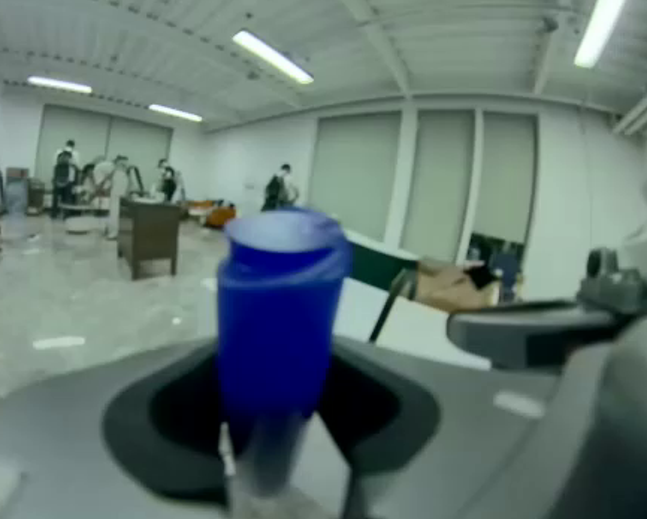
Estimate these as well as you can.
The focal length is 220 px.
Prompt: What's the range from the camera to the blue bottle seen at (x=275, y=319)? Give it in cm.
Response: 6.6

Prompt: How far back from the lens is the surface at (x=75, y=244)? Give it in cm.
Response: 176.4

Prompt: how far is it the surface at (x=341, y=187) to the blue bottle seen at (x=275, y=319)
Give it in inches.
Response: 148.0

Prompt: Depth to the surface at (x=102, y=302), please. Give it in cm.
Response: 115.9

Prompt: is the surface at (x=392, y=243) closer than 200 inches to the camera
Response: yes

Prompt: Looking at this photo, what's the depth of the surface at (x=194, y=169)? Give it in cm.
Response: 485.3

